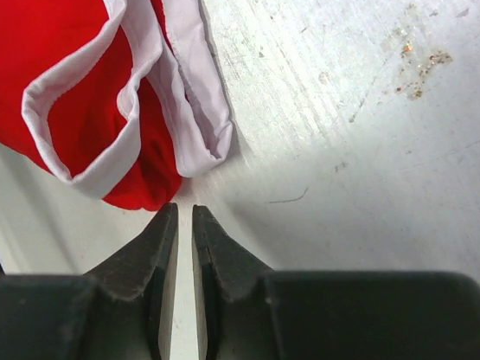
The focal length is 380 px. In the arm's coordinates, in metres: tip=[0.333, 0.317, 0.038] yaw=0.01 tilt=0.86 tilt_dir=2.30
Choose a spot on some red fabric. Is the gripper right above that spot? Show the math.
Red fabric: at (9, 15)
Going straight down, the gripper lands at: (215, 198)
Gap right in the image ≈ -0.121 m
Gap up in the image ≈ 0.083 m
Image right, in the arm's axes = (cos(yaw), sin(yaw)) = (cos(0.01), sin(0.01)) = (1.000, 0.010)
Image up, in the arm's axes = (-sin(yaw), cos(yaw)) = (-0.010, 1.000)
Move = gap right × image right + gap up × image up = -0.121 × (1.000, 0.010) + 0.083 × (-0.010, 1.000) = (-0.122, 0.082) m
Goal = tip + move = (0.333, 0.317) + (-0.122, 0.082) = (0.211, 0.399) m
Length of the move = √((-0.122)² + 0.082²) = 0.147 m
Lined up (within 0.02 m)? 0.147 ≥ 0.02, so no
